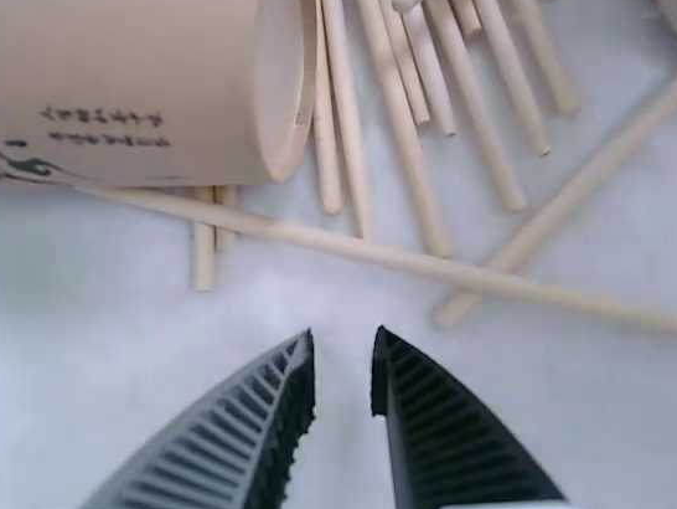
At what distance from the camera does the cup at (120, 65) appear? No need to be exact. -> Approx. 4 inches.
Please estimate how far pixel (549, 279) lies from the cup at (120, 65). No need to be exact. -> Approx. 5 inches.
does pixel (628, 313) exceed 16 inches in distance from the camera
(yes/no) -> No.
